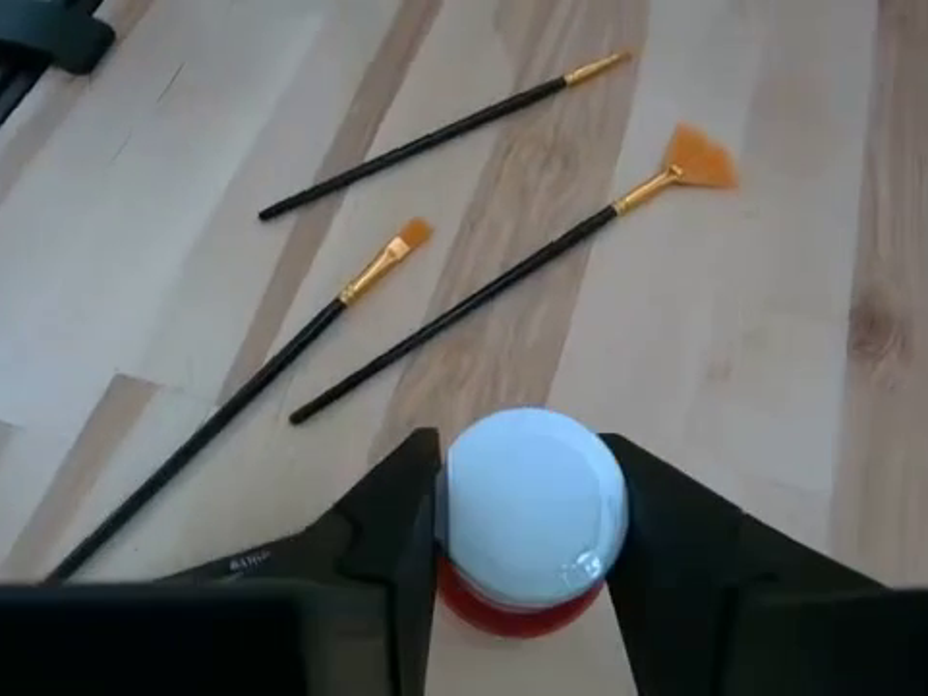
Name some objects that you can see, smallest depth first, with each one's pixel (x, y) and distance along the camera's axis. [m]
black handled paintbrush: [691, 159]; 0.233 m
black handled paintbrush: [521, 101]; 0.244 m

